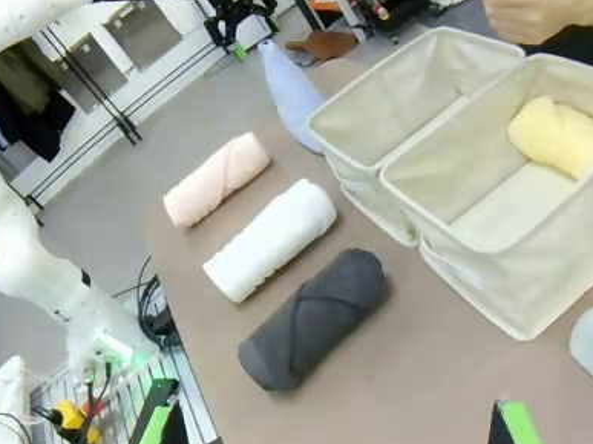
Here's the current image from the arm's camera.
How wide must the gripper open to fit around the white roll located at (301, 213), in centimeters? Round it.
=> 8cm.
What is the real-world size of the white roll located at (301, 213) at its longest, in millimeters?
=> 207mm.
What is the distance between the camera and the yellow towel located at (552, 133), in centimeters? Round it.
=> 65cm.
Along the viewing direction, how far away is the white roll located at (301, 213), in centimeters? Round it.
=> 80cm.
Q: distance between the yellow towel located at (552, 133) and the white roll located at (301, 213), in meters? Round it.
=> 0.37m.
